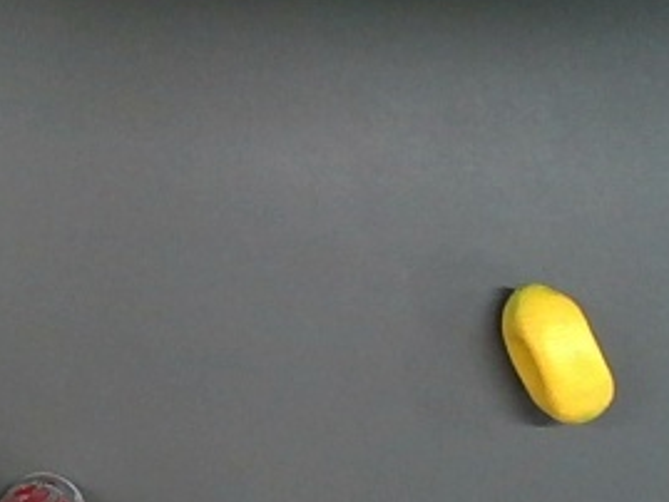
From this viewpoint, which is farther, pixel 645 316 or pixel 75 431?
pixel 645 316

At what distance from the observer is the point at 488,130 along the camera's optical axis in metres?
0.61

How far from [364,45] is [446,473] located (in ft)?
0.89

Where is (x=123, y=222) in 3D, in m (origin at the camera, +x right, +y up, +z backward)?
(-0.130, 0.018, -0.581)

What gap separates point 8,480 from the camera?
57.6 centimetres

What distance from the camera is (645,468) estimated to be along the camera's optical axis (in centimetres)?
62.8

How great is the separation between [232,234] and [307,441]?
137 millimetres

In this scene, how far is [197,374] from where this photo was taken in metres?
0.59

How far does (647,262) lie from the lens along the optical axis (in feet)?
2.05

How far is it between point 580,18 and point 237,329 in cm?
28.2

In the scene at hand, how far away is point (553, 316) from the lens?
0.57 m

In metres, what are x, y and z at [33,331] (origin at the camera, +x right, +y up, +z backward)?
(-0.187, -0.050, -0.576)

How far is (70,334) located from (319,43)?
235mm

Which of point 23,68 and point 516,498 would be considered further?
point 516,498

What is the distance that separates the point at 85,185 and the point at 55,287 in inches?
2.59

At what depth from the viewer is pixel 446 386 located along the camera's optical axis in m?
0.61

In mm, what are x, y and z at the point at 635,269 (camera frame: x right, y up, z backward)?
(182, -12, -624)

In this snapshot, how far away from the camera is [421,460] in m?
0.61

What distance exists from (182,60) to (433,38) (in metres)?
0.15

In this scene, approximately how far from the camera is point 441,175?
1.991ft

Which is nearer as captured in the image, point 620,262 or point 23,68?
point 23,68
